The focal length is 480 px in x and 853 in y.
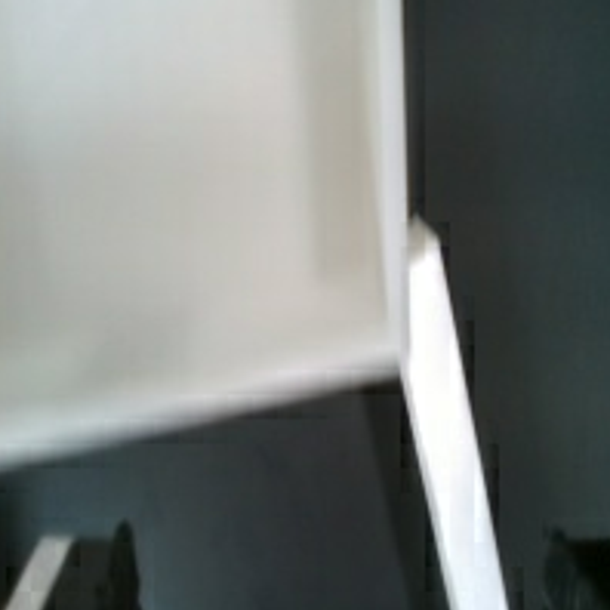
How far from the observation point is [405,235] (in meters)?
0.21

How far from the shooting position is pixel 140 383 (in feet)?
0.73

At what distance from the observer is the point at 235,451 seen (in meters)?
0.23

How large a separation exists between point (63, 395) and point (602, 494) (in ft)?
0.85

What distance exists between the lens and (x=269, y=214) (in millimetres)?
213

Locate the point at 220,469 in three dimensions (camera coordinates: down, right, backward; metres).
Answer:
(0.044, -0.040, -0.230)

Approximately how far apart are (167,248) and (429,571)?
0.507 feet

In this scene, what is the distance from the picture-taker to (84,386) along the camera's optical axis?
22.1cm

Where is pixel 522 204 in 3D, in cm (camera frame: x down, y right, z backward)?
(-2.5, 9.7, -21.8)

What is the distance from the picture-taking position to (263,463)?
231 mm

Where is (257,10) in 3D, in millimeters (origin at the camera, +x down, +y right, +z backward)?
(-68, -20, -200)

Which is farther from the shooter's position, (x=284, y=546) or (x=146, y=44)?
(x=284, y=546)

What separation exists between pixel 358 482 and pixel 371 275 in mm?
58

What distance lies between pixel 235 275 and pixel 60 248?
0.07 m

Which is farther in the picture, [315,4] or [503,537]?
[503,537]

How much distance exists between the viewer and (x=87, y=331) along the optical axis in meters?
0.22

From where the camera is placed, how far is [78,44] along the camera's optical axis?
199mm

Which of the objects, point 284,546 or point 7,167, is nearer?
point 7,167

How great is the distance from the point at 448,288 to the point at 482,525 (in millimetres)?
62

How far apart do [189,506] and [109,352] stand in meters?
0.06

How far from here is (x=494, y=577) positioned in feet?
0.73
